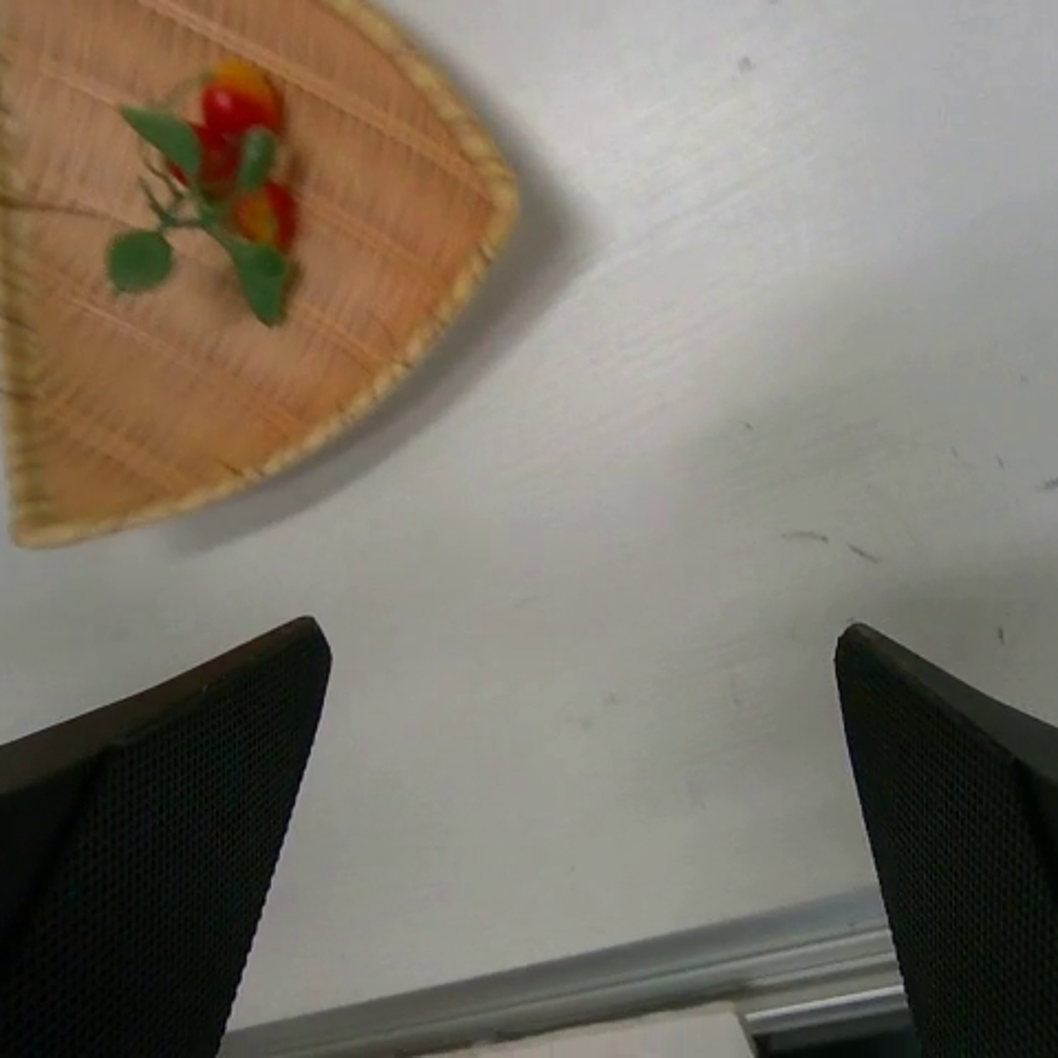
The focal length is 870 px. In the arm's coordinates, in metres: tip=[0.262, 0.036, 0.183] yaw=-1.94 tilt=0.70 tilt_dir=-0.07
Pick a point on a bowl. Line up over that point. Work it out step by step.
Bowl: pixel (150, 375)
Spot straight below the gripper: (719, 485)
Error right in the image ~ -0.224 m
Error up in the image ~ 0.038 m
Image right, in the arm's axes = (cos(yaw), sin(yaw)) = (cos(-1.94), sin(-1.94)) = (-0.361, -0.933)
Image up, in the arm's axes = (-sin(yaw), cos(yaw)) = (0.933, -0.361)
Move = error right * image right + error up * image up = -0.224 * (-0.361, -0.933) + 0.038 * (0.933, -0.361) = (0.116, 0.195) m
New position = tip + move = (0.262, 0.036) + (0.116, 0.195) = (0.378, 0.231) m
Length of the move = sqrt(0.116**2 + 0.195**2) = 0.227 m
Lined up before the move (within 0.02 m)? 0.227 >= 0.02, so no
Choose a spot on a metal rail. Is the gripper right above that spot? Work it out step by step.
Metal rail: pixel (638, 970)
Spot straight below the gripper: (719, 485)
Error right in the image ~ -0.029 m
Error up in the image ~ -0.216 m
Image right, in the arm's axes = (cos(yaw), sin(yaw)) = (cos(-1.94), sin(-1.94)) = (-0.361, -0.933)
Image up, in the arm's axes = (-sin(yaw), cos(yaw)) = (0.933, -0.361)
Move = error right * image right + error up * image up = -0.029 * (-0.361, -0.933) + (-0.216) * (0.933, -0.361) = (-0.191, 0.105) m
New position = tip + move = (0.262, 0.036) + (-0.191, 0.105) = (0.071, 0.141) m
Length of the move = sqrt((-0.191)**2 + 0.105**2) = 0.218 m
Lined up (within 0.02 m)? 0.218 >= 0.02, so no
